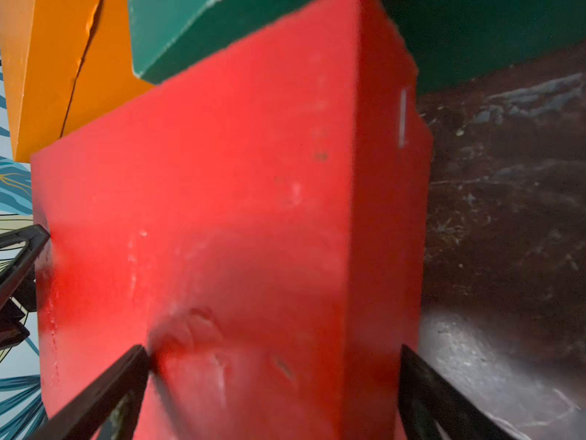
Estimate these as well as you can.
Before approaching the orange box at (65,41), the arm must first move 189 mm to the left and 121 mm up.
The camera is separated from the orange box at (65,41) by 227 mm.
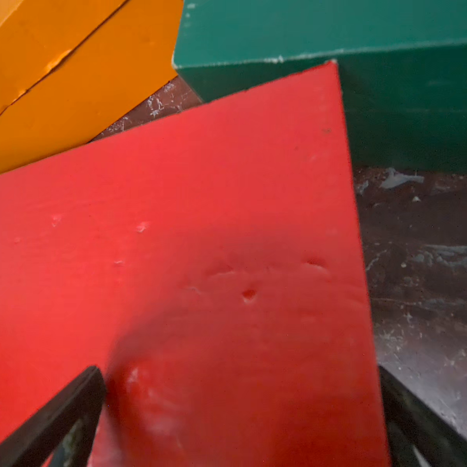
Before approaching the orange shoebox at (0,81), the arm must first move 190 mm to the left and 93 mm up.
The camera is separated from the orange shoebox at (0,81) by 213 mm.
